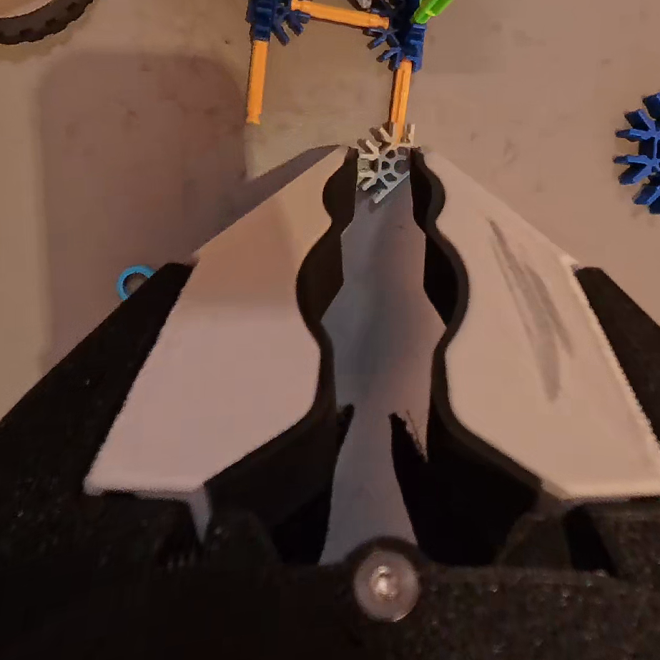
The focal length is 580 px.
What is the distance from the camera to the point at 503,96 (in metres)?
0.149

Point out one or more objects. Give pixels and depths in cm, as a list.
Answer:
- small grey-white snowflake connector (384, 161): 14.7 cm

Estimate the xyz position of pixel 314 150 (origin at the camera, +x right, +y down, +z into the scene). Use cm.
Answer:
(-0.3, -4.9, 14.8)

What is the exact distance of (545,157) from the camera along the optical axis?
0.507 feet

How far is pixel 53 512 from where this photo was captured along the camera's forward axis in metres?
0.069

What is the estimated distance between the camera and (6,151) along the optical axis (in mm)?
140

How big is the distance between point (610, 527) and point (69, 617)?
5.2cm

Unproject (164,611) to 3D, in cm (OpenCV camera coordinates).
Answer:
(-1.4, 2.3, 5.7)

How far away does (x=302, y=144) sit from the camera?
147mm

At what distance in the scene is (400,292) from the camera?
158 millimetres

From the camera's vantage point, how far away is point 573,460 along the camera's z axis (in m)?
0.068

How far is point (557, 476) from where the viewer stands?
0.219ft
